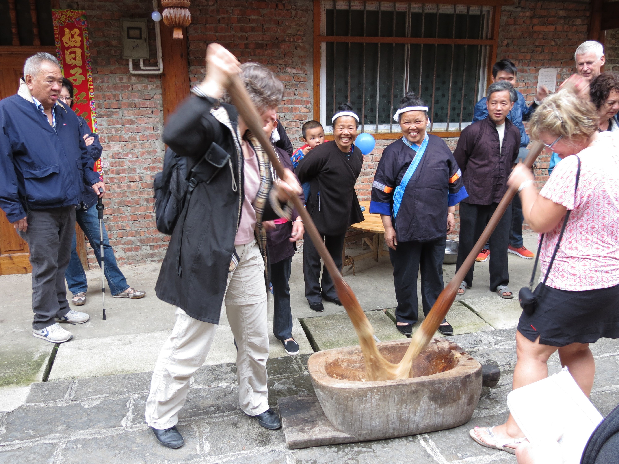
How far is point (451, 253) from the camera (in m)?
5.828
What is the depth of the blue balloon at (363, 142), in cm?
554.7
